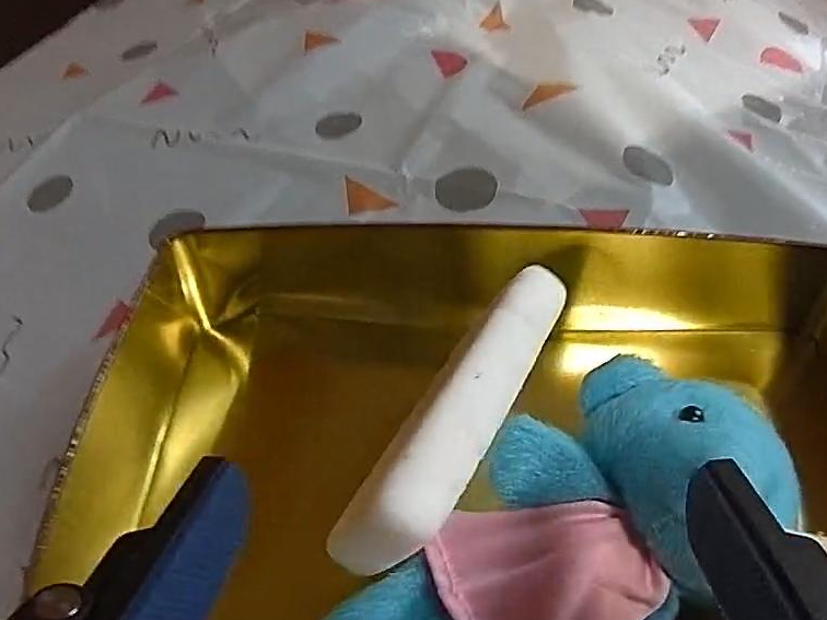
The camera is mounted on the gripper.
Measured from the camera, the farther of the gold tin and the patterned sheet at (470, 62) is the patterned sheet.
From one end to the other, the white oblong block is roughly 0.108 m.
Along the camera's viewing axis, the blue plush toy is 0.162 m out.
